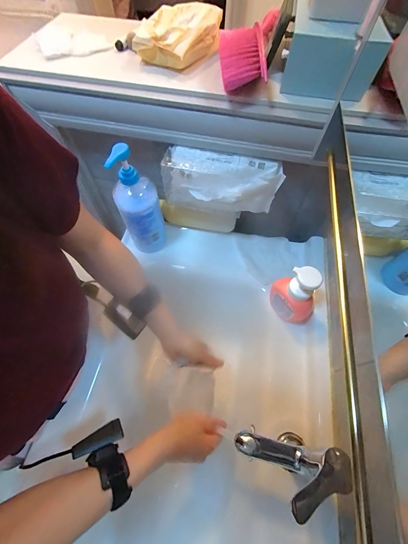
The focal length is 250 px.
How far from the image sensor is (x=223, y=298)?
0.619 m

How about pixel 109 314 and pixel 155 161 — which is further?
pixel 155 161

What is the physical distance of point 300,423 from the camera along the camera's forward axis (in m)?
0.459

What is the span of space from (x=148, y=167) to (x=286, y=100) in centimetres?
33.6

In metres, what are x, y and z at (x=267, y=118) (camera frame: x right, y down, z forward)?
(0.108, -0.261, 0.421)

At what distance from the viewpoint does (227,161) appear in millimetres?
480

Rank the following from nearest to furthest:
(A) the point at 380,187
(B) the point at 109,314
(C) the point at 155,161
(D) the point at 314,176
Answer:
1. (B) the point at 109,314
2. (A) the point at 380,187
3. (D) the point at 314,176
4. (C) the point at 155,161

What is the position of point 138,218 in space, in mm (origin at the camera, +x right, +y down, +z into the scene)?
(-137, -112, 522)

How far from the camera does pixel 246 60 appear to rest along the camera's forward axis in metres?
0.382

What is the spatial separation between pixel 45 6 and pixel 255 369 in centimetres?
233.4

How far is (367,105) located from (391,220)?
0.212m

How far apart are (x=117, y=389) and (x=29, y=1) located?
227.2 cm

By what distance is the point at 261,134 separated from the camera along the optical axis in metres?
0.444

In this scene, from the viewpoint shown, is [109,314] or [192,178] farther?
[192,178]

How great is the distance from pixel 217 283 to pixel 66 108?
0.481 m

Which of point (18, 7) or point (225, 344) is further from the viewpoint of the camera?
point (18, 7)

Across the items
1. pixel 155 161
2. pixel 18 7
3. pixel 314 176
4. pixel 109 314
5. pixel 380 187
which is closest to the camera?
pixel 109 314

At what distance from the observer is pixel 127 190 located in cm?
49.0

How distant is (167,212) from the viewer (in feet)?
1.988

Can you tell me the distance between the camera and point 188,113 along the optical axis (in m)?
0.444

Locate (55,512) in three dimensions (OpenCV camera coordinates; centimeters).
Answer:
(-16.0, 26.0, 27.2)

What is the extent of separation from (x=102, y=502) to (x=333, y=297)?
0.505 metres

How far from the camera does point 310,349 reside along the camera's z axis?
50.0 centimetres
